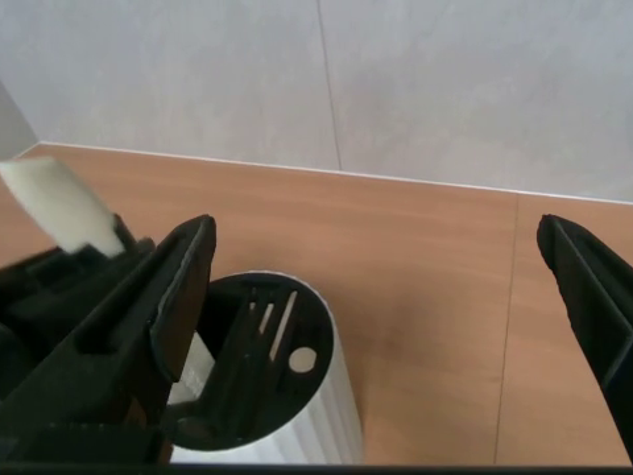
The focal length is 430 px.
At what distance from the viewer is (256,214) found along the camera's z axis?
30.64 inches

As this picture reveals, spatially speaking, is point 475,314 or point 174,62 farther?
point 174,62

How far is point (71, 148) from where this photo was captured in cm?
106.6

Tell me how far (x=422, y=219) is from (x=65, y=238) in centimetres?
54.3

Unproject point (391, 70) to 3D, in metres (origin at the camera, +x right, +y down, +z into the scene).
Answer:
(0.112, -0.251, 0.637)

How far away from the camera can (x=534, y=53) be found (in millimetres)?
544

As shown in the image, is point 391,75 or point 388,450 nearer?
point 388,450

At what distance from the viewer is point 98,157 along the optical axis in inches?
40.24

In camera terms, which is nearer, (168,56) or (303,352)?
(303,352)

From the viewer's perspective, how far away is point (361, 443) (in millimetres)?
419

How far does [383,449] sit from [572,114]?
506 mm

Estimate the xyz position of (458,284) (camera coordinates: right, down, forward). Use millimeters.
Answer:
(194, 64, 575)

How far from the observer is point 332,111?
72.2cm

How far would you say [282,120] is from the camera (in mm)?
774

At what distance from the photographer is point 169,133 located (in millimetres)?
907

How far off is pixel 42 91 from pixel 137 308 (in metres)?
1.097

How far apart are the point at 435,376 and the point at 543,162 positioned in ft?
1.256
